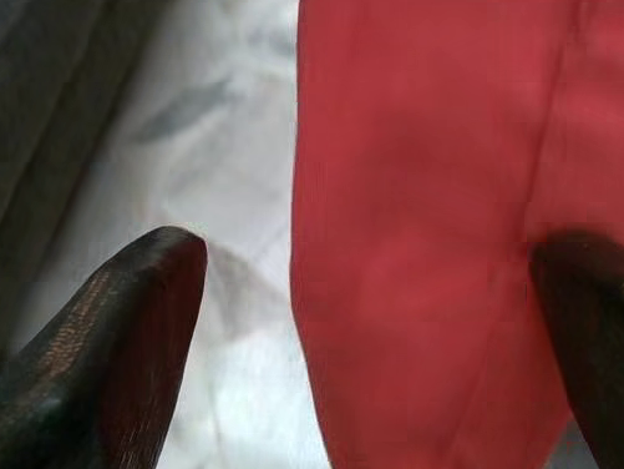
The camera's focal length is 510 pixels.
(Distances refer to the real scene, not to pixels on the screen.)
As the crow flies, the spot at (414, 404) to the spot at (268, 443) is 641 mm.
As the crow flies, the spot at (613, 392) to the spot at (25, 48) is 702 mm.
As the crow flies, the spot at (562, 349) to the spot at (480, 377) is 20 mm.
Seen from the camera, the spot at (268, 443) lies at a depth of 690 mm.
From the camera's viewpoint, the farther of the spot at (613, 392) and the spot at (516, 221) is the spot at (516, 221).
